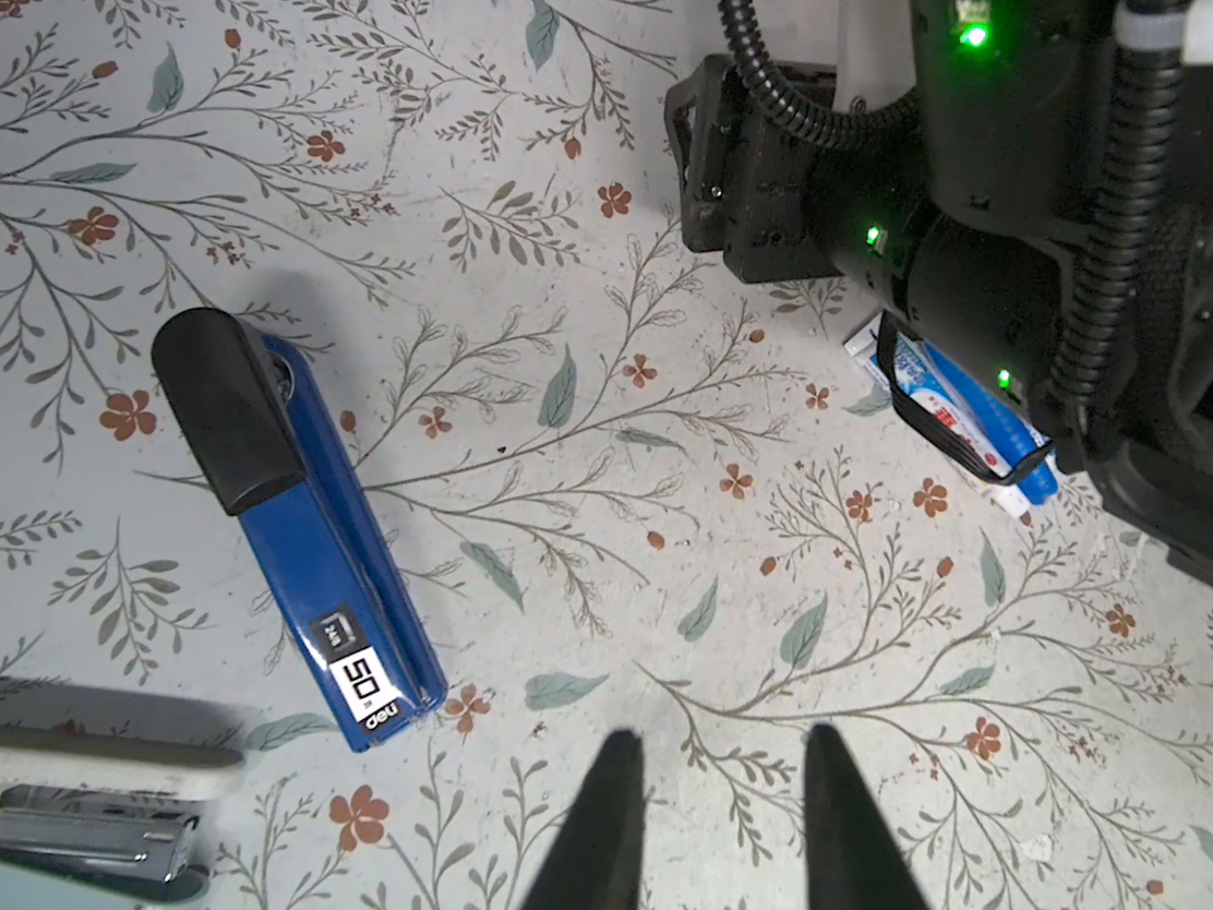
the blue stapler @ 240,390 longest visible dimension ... 0.144 metres
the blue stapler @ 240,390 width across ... 0.042 metres
